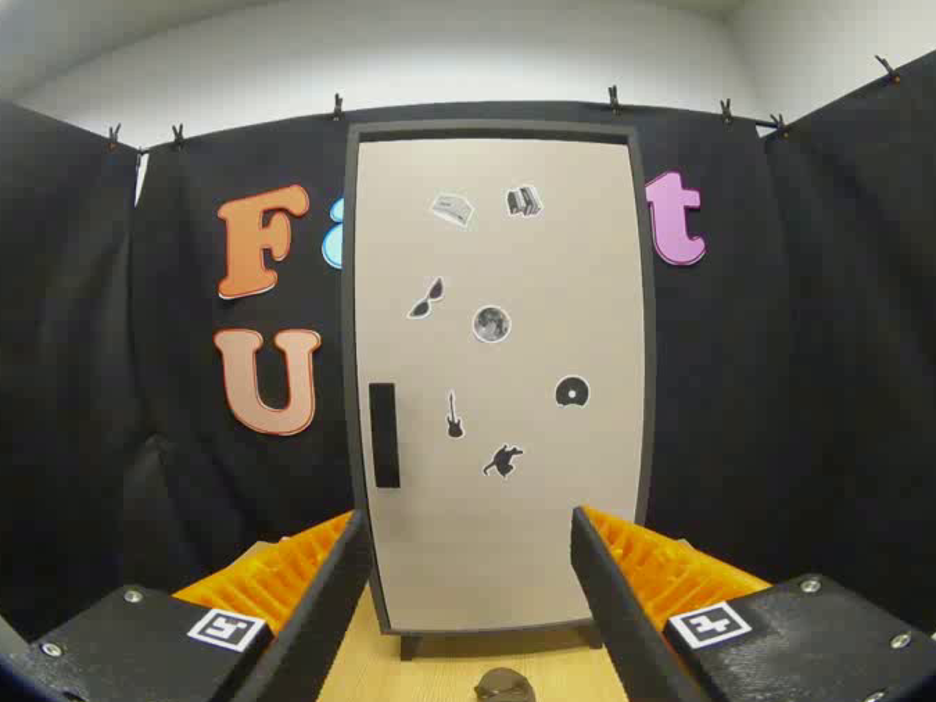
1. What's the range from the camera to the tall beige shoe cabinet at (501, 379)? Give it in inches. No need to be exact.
20 in
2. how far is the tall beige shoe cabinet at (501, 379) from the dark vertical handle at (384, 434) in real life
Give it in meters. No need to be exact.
0.15 m
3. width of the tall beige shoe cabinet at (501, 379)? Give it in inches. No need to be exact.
13 in
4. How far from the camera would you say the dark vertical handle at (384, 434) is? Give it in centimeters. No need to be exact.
50 cm
